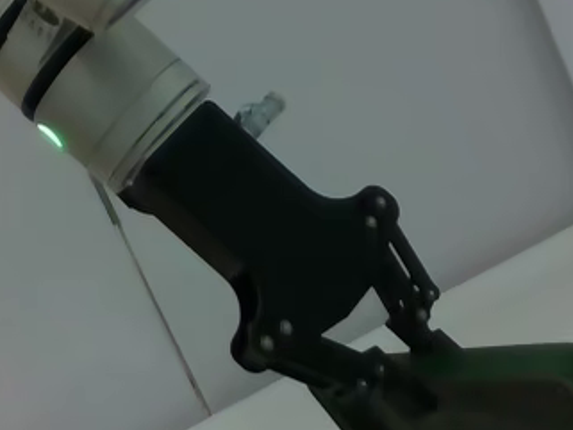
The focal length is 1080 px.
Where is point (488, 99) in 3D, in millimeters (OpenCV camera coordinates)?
(170, -98, 935)

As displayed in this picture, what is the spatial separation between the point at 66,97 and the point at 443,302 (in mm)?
536

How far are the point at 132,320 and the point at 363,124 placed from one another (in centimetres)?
24.9

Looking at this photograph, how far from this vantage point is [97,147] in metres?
0.420

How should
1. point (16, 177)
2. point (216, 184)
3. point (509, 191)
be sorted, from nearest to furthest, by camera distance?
point (216, 184)
point (16, 177)
point (509, 191)

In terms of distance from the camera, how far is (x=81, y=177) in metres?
0.817

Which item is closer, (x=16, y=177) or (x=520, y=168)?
(x=16, y=177)

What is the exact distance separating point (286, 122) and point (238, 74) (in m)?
0.055

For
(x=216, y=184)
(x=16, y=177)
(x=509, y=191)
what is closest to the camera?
(x=216, y=184)

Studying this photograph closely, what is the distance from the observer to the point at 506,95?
0.941m

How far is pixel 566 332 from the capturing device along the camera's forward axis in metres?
0.713

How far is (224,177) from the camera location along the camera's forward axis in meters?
0.420

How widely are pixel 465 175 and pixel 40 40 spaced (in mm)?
572

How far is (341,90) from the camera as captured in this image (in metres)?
0.889

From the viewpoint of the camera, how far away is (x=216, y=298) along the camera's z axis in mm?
860

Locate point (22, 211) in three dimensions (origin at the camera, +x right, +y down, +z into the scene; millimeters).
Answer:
(-199, -3, 804)

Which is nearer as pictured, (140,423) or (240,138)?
(240,138)

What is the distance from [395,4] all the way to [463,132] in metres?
0.122

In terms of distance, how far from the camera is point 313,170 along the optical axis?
88.4 centimetres

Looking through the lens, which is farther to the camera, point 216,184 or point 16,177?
point 16,177

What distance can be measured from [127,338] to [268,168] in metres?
0.442

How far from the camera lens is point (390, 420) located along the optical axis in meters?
0.481

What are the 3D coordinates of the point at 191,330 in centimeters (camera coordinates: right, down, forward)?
(-7.5, 9.3, 85.4)
